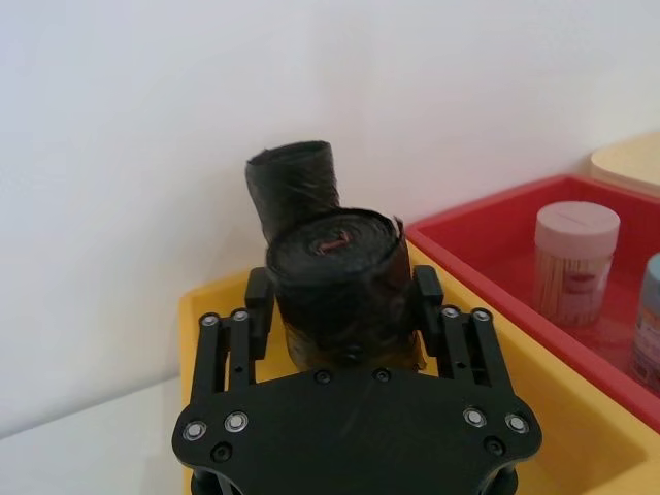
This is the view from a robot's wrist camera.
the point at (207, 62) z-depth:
0.248 meters
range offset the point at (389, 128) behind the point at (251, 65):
0.053 meters
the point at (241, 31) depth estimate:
0.250 meters
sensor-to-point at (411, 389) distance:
0.115 meters
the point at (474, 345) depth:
0.146 meters
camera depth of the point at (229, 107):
0.262 meters
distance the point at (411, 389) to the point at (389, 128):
0.237 meters
